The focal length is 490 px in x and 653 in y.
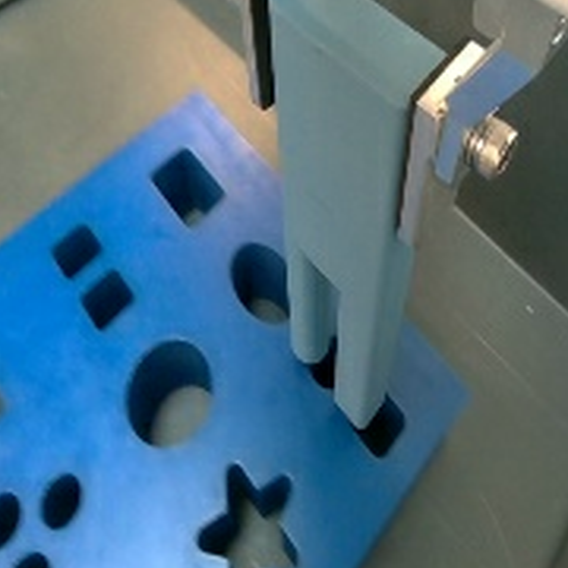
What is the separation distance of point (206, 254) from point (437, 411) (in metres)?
0.14

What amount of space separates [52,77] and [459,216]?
0.34 metres

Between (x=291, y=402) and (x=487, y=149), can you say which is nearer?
(x=487, y=149)

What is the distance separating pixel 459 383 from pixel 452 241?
0.12 meters

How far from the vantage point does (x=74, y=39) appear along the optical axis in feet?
1.43

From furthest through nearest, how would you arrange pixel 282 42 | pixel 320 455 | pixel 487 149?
1. pixel 320 455
2. pixel 282 42
3. pixel 487 149

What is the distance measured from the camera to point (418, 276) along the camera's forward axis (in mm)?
334

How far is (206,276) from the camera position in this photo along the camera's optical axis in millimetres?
280

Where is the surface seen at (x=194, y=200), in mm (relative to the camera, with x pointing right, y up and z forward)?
(-63, 44, 349)

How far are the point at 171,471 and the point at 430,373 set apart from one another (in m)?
0.13

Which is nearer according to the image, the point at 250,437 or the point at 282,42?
the point at 282,42

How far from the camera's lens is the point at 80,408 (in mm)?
252

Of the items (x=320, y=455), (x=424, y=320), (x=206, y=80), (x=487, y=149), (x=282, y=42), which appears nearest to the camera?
(x=487, y=149)

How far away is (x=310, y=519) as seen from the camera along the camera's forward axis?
0.23 m

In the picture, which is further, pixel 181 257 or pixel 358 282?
pixel 181 257

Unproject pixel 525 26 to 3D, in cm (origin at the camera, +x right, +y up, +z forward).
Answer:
(4.4, 3.5, 8.4)

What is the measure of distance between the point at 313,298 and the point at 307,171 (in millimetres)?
58

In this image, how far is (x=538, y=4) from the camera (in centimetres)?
8.1

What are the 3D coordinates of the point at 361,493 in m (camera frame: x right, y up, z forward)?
(0.037, -0.074, 0.233)

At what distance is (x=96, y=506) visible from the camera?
0.23m

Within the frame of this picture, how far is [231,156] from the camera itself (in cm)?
31.3

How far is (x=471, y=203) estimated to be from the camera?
0.35 meters

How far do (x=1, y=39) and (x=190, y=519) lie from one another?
14.79 inches
